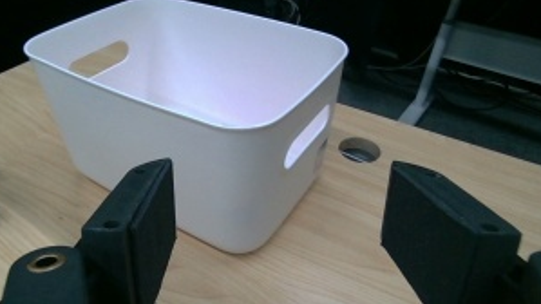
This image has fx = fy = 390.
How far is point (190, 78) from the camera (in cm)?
48.7
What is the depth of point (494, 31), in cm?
140.6
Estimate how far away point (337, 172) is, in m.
0.440
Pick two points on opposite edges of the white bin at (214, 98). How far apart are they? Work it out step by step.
Real span: about 25.8 cm
Edge pixels: (42, 85), (322, 153)
Span in the image = sqrt((322 - 42)^2 + (153 - 85)^2) = 288 px
